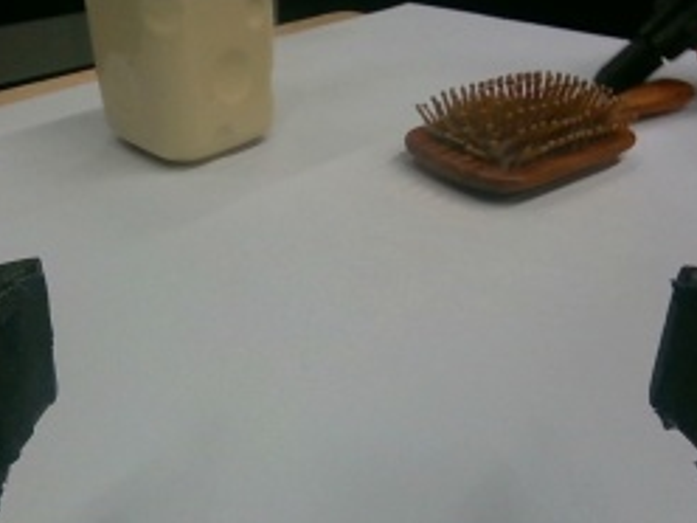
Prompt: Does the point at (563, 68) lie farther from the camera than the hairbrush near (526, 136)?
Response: yes

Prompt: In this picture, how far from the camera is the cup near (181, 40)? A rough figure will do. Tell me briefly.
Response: Around 30 cm.

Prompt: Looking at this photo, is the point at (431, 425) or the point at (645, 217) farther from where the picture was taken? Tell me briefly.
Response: The point at (645, 217), I'd say.

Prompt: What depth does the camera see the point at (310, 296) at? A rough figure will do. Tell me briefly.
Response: The point at (310, 296) sits about 25 cm away.

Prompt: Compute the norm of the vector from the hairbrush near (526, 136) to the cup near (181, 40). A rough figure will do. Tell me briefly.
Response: Straight line: 18 cm.

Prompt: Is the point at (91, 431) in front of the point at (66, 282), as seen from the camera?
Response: yes

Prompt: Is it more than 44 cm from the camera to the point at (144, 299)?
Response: no

